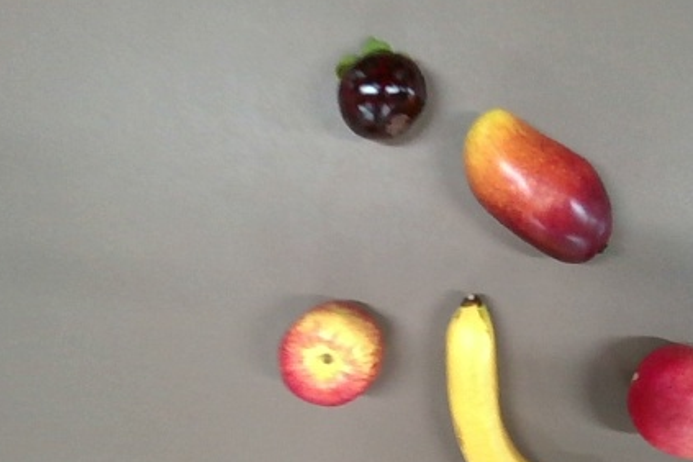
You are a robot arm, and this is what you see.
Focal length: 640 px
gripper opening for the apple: 7.1 centimetres
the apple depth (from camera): 43.2 centimetres
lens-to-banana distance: 46.0 centimetres
